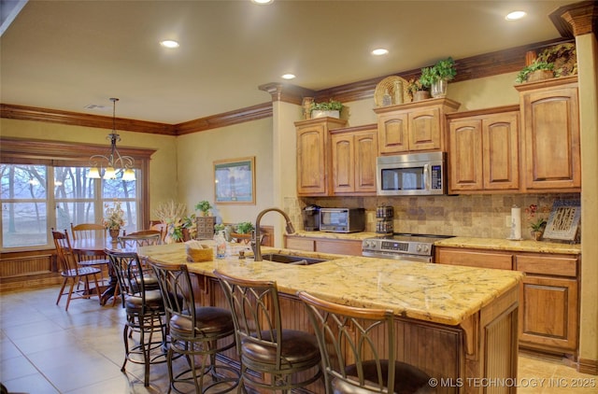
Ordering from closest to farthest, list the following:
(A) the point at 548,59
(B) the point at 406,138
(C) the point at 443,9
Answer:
(C) the point at 443,9, (A) the point at 548,59, (B) the point at 406,138

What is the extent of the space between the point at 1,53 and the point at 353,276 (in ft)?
12.7

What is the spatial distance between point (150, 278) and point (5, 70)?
2845 millimetres

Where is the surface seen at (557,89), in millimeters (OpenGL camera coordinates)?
(2159, 902, -3393)

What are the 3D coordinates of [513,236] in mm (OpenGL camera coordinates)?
(2032, -376, -3848)

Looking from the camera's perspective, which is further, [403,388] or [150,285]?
[150,285]

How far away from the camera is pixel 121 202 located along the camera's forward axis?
7270 millimetres

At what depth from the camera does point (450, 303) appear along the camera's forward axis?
1.66 meters

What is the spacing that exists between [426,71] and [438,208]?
4.86 ft

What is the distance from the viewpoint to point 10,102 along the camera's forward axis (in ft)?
18.9

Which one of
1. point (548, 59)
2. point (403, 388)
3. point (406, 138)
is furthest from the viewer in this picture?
point (406, 138)

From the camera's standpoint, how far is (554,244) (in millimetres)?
3516

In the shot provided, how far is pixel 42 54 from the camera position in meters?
3.83

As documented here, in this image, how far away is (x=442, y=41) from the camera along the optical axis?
3688mm

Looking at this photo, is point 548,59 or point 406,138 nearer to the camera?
point 548,59

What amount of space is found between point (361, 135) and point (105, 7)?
9.53 feet

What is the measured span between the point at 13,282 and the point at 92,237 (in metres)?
1.25

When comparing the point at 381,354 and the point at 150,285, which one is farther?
the point at 150,285

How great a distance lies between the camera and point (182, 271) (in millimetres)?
2443

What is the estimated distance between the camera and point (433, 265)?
2586 millimetres

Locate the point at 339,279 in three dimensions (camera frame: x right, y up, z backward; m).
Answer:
(0.22, -0.44, -2.18)

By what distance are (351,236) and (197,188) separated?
397 cm

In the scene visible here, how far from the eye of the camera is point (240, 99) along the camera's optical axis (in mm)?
5836
